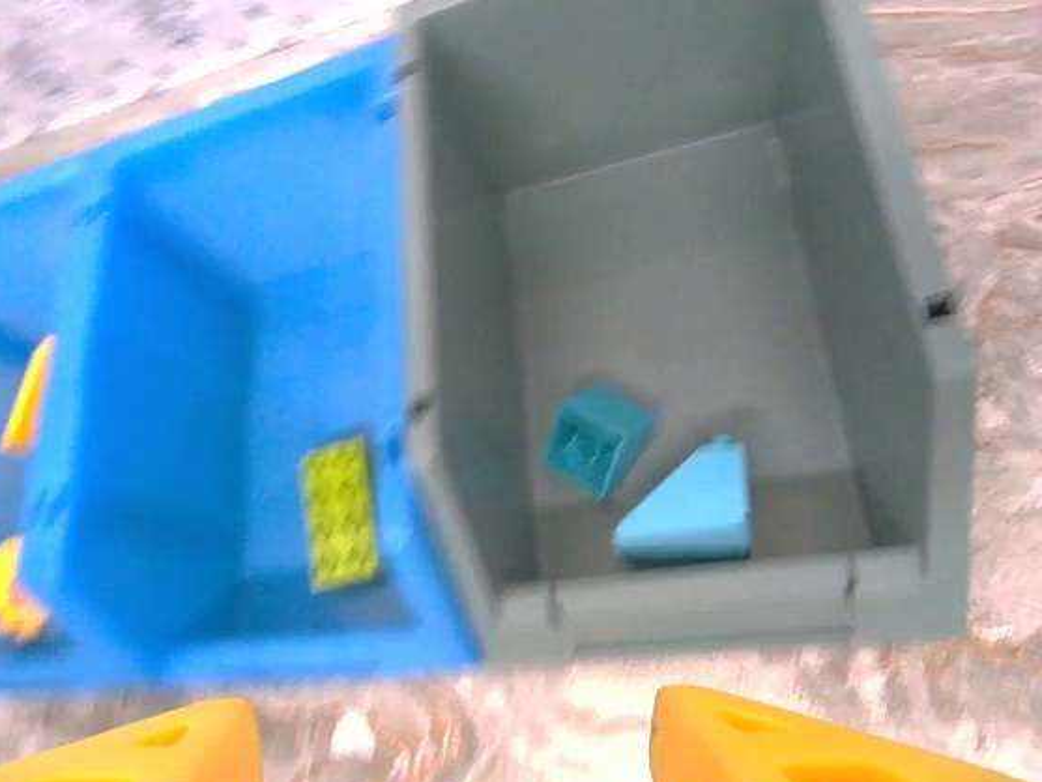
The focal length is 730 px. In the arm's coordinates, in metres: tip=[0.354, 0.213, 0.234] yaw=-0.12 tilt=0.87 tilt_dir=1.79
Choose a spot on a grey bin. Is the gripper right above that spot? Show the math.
Grey bin: at (665, 204)
Going straight down, the gripper lands at: (662, 723)
Gap right in the picture ≈ 0.030 m
Gap up in the picture ≈ 0.229 m
Picture right, in the arm's axes = (cos(yaw), sin(yaw)) = (cos(-0.12), sin(-0.12)) = (0.993, -0.120)
Picture up, in the arm's axes = (-sin(yaw), cos(yaw)) = (0.120, 0.993)
Move = gap right × picture right + gap up × picture up = 0.030 × (0.993, -0.120) + 0.229 × (0.120, 0.993) = (0.057, 0.224) m
New position = tip + move = (0.354, 0.213) + (0.057, 0.224) = (0.411, 0.437) m
Distance to move = √(0.057² + 0.224²) = 0.231 m
Lined up (within 0.02 m)? 0.231 ≥ 0.02, so no
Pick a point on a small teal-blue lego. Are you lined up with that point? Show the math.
Small teal-blue lego: at (694, 519)
Going straight down, the gripper lands at: (662, 723)
Gap right in the picture ≈ 0.024 m
Gap up in the picture ≈ 0.069 m
Picture right, in the arm's axes = (cos(yaw), sin(yaw)) = (cos(-0.12), sin(-0.12)) = (0.993, -0.120)
Picture up, in the arm's axes = (-sin(yaw), cos(yaw)) = (0.120, 0.993)
Move = gap right × picture right + gap up × picture up = 0.024 × (0.993, -0.120) + 0.069 × (0.120, 0.993) = (0.032, 0.066) m
New position = tip + move = (0.354, 0.213) + (0.032, 0.066) = (0.386, 0.279) m
Distance to move = √(0.032² + 0.066²) = 0.073 m
Lined up (within 0.02 m)? 0.073 ≥ 0.02, so no
